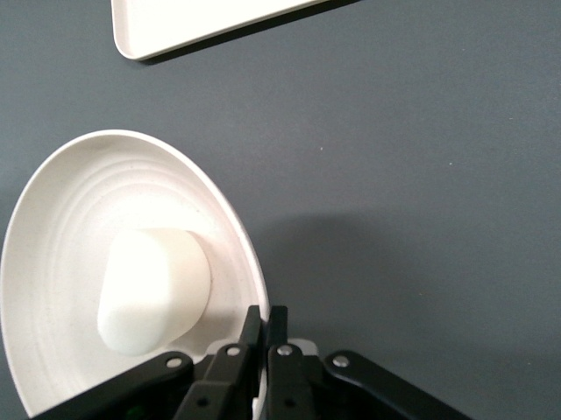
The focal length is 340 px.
> How wide must the gripper open to fit around the bun? Reply in plain English.
The bun has a width of 0.049 m.
> How far from the camera would you say the bun is? Reply in plain English.
The bun appears at a camera distance of 0.151 m.
> Where along the depth axis is the plate, counting from the camera? Reply in plain English.
The estimated depth of the plate from the camera is 0.203 m.
